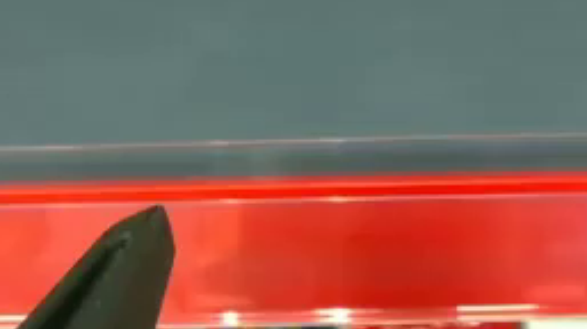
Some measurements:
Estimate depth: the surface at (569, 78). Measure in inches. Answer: Roughly 7.4 inches
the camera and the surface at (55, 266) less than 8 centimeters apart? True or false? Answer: False
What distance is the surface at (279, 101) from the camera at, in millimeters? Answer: Roughly 194 millimeters
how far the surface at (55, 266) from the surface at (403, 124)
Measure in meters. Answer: Roughly 0.089 meters
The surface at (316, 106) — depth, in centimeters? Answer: Roughly 19.1 centimeters
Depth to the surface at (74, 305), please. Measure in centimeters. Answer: Roughly 10.8 centimeters
